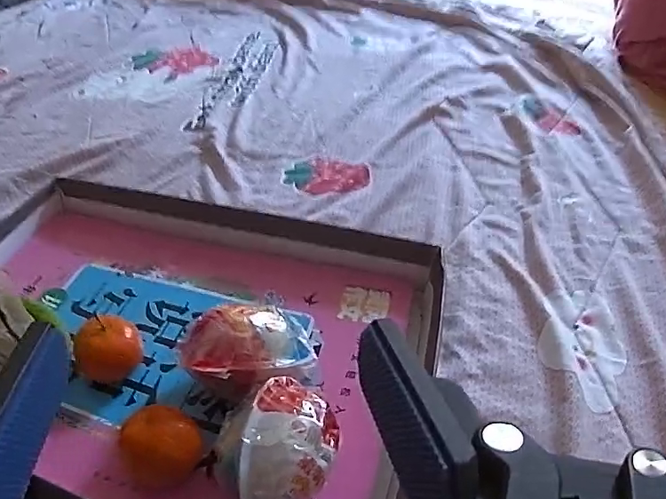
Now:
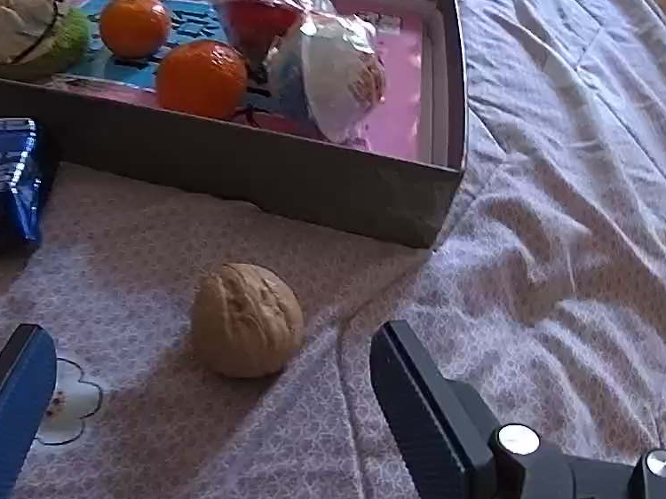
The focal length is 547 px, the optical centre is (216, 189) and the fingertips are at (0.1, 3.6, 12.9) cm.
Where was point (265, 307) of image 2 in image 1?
out of view
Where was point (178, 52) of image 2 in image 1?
[137, 422]
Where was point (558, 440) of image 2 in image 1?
out of view
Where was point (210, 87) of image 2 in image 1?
[162, 468]
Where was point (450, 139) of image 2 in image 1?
out of view
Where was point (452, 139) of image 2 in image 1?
out of view
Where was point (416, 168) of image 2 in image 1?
out of view
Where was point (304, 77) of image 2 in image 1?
[240, 486]
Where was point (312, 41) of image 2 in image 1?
[252, 449]
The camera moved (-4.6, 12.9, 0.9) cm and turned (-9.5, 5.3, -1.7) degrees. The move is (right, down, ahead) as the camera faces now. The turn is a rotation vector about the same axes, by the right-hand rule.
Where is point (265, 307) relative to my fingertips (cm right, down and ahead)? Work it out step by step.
Same point in image 1: out of view, so can't triangulate
Depth ~ 15.0 cm
Right of the camera = (x - centre x) * depth / focal length = (265 - 216) * 15.0 / 547 = 1.3 cm
Down from the camera = (y - centre y) * depth / focal length = (307 - 189) * 15.0 / 547 = 3.2 cm
Offset = (right, down, depth) - fingertips = (1.3, 3.2, 15.0) - (0.1, 3.6, 12.9) = (1.2, -0.4, 2.1) cm
Between the fingers? no
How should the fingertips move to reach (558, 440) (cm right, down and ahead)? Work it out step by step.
Same point in image 1: out of view, so can't triangulate
Depth ~ 13.0 cm
Right of the camera ~ 10.5 cm
Down from the camera ~ 7.7 cm
Offset = (right, down, depth) - fingertips = (10.5, 7.7, 13.0) - (0.1, 3.6, 12.9) = (10.4, 4.1, 0.1) cm
Between the fingers? no
